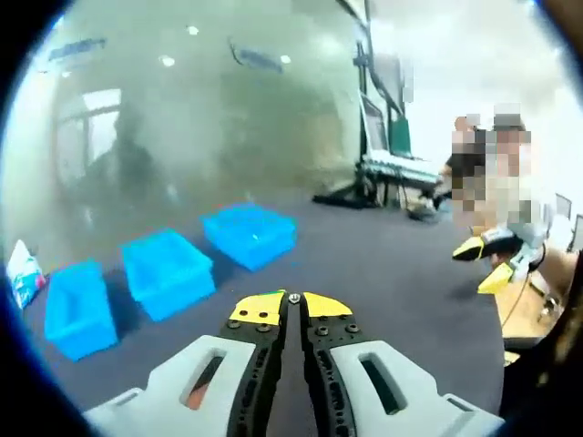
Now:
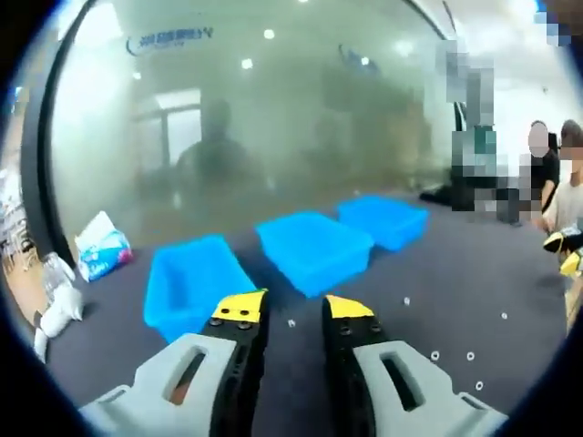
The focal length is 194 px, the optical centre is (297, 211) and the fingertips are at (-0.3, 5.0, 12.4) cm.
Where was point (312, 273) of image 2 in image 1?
[157, 299]
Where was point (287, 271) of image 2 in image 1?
[141, 295]
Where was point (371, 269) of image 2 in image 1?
[220, 292]
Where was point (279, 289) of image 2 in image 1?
[135, 312]
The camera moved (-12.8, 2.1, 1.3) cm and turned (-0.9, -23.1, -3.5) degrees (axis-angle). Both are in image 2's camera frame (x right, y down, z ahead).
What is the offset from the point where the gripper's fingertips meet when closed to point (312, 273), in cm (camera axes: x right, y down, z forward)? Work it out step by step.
Same point in image 1: (157, 299)
Lens distortion: too large to triangulate
Depth ≈ 21.3 cm
Right of the camera ≈ 1.7 cm
Down from the camera ≈ 7.1 cm
From the fingertips = (right, down, depth) − fingertips = (1.7, 7.1, 21.3) − (-0.3, 5.0, 12.4) = (2.0, 2.1, 8.9) cm
Would the fingertips close on that exact spot? no
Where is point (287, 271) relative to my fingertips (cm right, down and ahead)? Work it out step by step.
Same point in image 1: (141, 295)
Lens distortion: too large to triangulate
Depth ≈ 25.6 cm
Right of the camera ≈ -1.4 cm
Down from the camera ≈ 8.3 cm
From the fingertips = (right, down, depth) − fingertips = (-1.4, 8.3, 25.6) − (-0.3, 5.0, 12.4) = (-1.1, 3.3, 13.2) cm
Would the fingertips close on that exact spot? no
